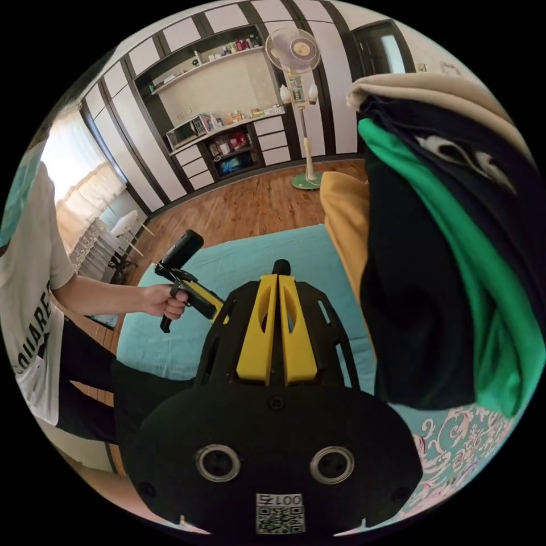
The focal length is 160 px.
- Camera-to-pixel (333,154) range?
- ~1.95 m.
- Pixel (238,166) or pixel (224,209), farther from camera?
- Pixel (238,166).
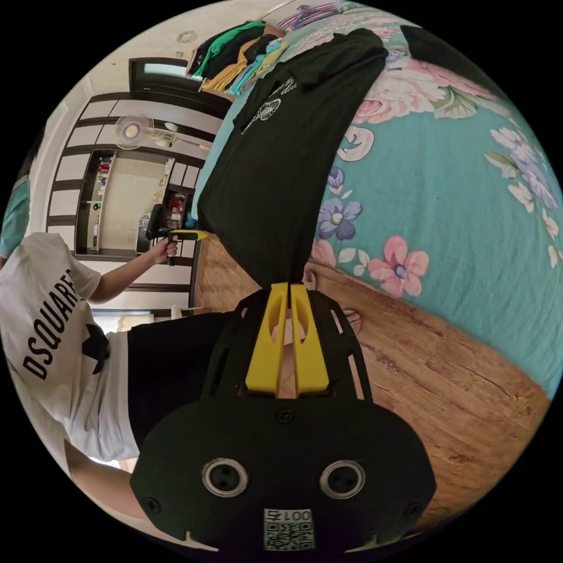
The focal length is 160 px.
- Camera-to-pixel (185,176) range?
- ~2.19 m.
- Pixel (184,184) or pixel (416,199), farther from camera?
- Pixel (184,184).
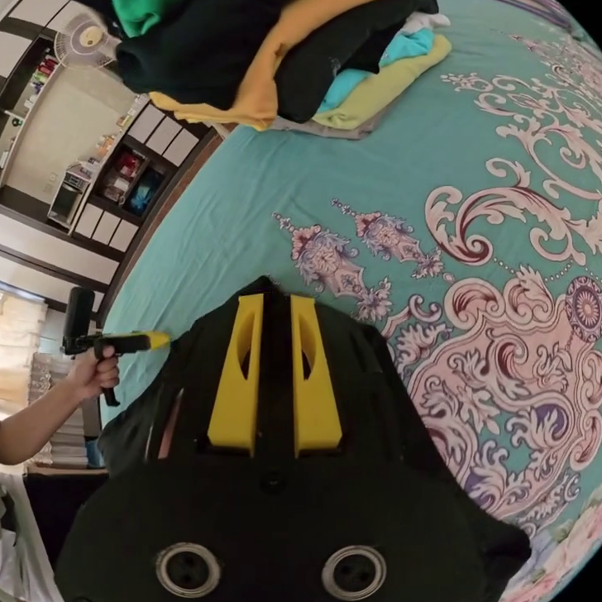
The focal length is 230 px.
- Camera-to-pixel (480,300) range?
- ~0.17 m.
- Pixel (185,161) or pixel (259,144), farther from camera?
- Pixel (185,161).
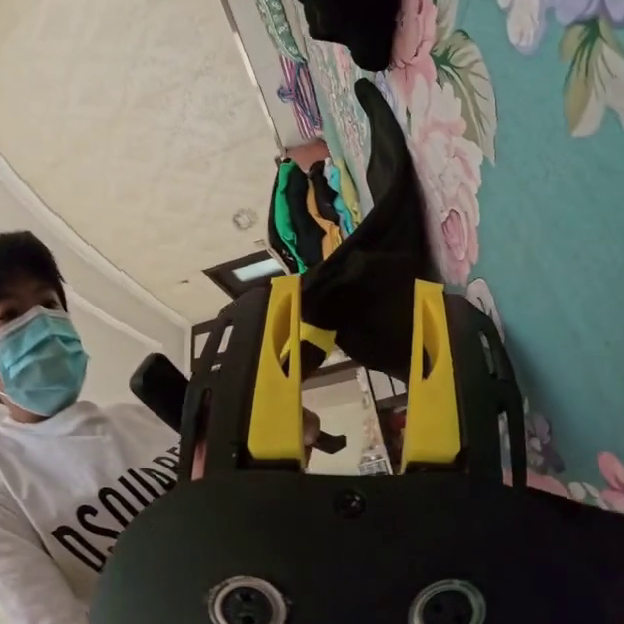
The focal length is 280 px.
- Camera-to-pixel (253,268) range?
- ~3.60 m.
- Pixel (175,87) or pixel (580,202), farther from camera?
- Pixel (175,87).
